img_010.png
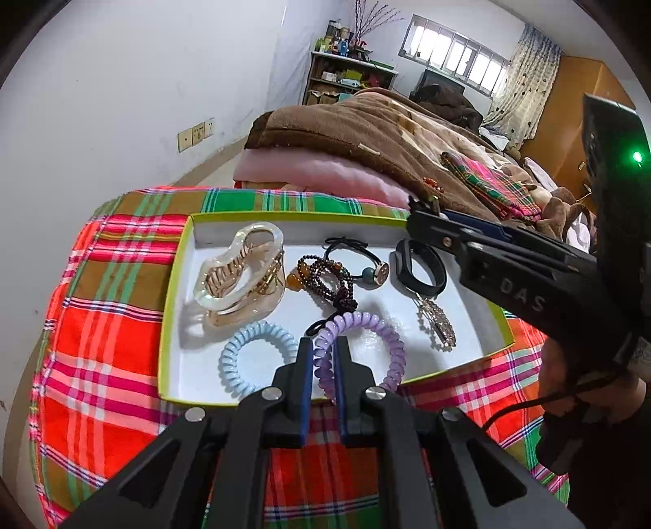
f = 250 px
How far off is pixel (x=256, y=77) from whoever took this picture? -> 41.6 inches.
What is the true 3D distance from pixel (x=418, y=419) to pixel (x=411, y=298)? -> 6.4 inches.
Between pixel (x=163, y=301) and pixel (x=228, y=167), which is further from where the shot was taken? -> Pixel (x=228, y=167).
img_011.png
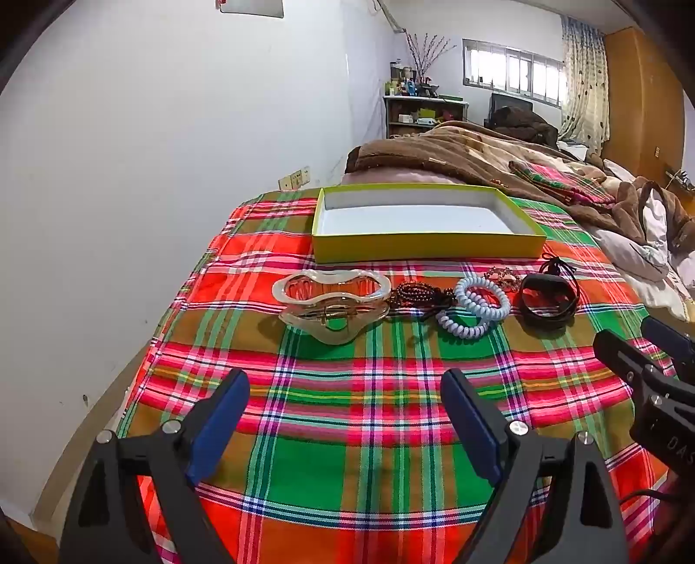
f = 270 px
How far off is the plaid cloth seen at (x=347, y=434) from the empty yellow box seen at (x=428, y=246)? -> 7.8 inches.
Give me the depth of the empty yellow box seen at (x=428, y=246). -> 10.3 inches.
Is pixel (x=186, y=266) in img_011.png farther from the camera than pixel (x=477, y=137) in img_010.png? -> Nope.
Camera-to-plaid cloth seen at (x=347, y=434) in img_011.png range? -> 5.8 inches.
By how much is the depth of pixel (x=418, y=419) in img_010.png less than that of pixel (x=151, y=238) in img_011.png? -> 24.5 inches.
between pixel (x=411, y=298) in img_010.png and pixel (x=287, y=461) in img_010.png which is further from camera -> Pixel (x=411, y=298) in img_010.png.
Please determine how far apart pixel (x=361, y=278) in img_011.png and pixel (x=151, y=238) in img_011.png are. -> 32.3 inches.
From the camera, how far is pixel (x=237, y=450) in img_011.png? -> 5.4 inches.
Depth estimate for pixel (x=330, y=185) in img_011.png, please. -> 62.1 inches.
